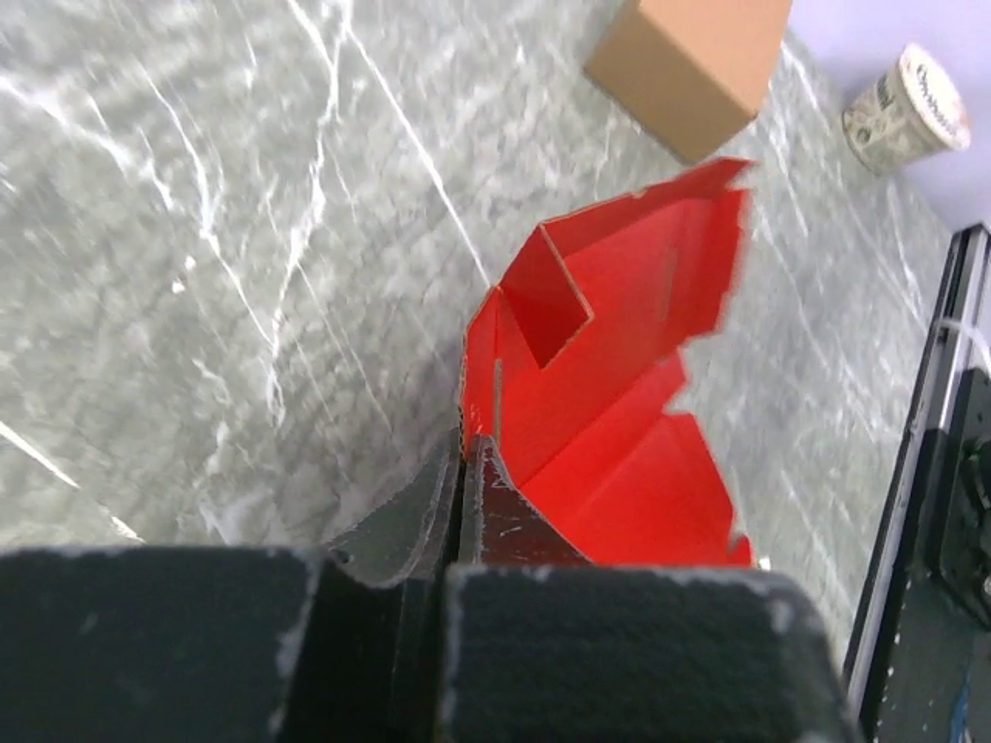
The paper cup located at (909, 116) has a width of 0.095 meters.
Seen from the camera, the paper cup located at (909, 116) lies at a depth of 0.457 meters.
